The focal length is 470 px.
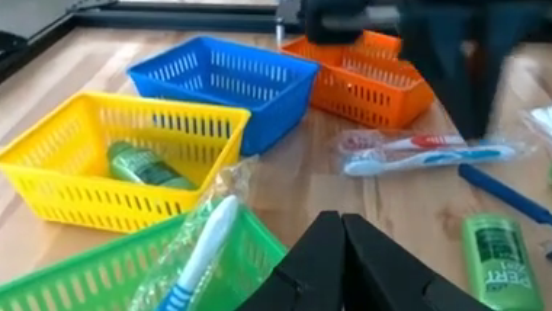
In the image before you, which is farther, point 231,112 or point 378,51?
point 378,51

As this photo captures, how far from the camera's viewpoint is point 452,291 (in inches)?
2.62

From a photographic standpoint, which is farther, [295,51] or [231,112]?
[295,51]

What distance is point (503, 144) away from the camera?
0.42 metres

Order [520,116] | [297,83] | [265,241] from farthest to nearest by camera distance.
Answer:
1. [520,116]
2. [297,83]
3. [265,241]

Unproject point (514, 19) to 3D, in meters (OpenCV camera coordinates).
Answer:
(0.133, -0.076, 0.256)

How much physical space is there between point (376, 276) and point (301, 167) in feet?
1.08

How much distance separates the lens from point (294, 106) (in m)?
0.43

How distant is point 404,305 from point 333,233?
0.095 ft

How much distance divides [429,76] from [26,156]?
27.9 cm

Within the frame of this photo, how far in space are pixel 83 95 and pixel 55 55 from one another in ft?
0.89

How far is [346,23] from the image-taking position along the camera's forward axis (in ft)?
0.95

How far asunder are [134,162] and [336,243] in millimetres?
303

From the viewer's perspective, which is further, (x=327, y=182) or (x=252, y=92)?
(x=252, y=92)

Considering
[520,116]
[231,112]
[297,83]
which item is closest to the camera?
[231,112]

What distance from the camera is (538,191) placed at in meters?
0.37

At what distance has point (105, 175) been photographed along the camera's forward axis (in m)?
0.39

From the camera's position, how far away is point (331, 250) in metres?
0.08

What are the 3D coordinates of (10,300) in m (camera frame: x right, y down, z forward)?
(-0.128, 0.070, 0.231)

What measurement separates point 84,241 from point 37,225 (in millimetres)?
45

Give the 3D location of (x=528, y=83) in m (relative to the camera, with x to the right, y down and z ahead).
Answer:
(0.296, -0.085, 0.539)

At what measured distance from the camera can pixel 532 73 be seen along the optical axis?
56.3 centimetres

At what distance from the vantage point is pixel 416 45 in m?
0.28
